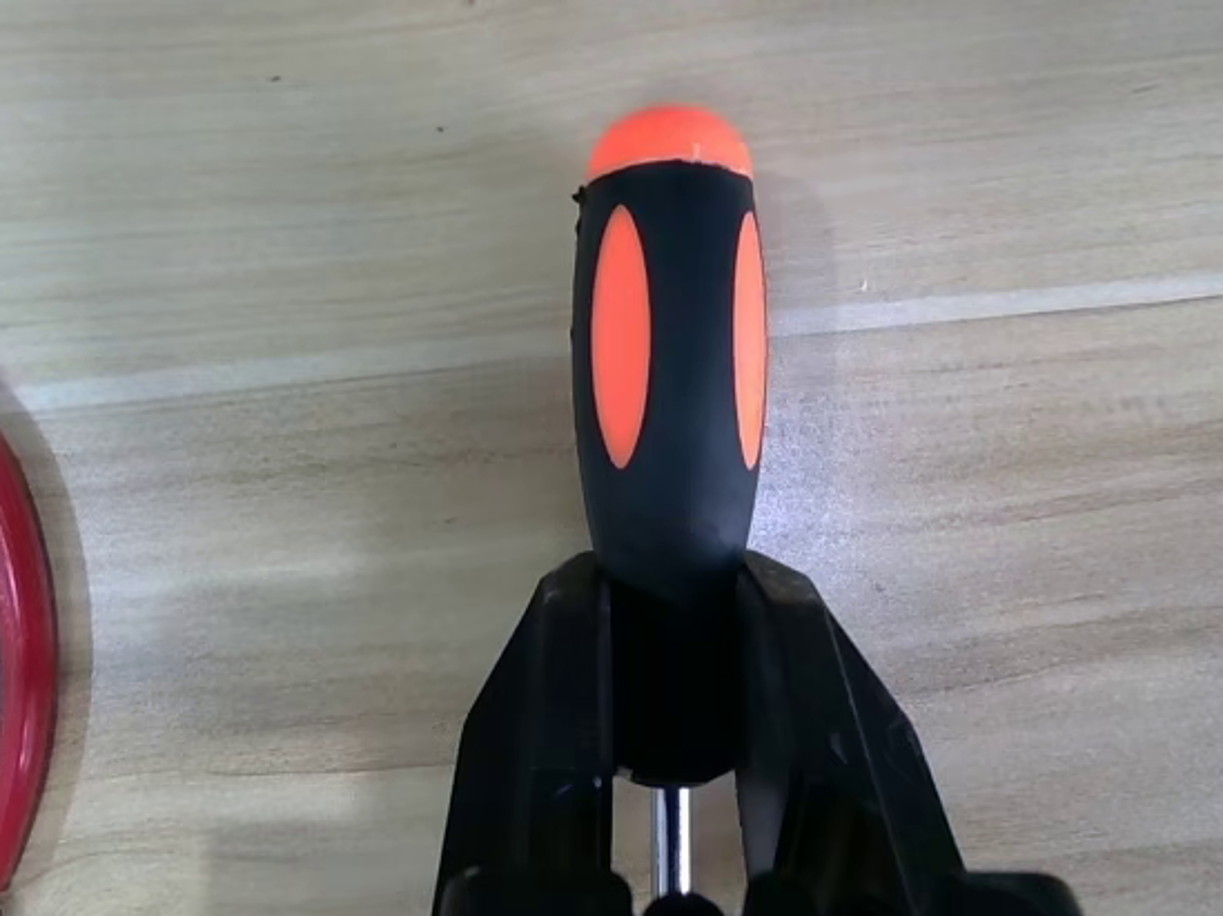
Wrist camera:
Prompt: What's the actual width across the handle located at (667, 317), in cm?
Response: 2.3 centimetres

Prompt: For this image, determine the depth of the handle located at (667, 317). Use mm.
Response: 100 millimetres

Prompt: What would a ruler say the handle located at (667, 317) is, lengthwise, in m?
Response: 0.059 metres

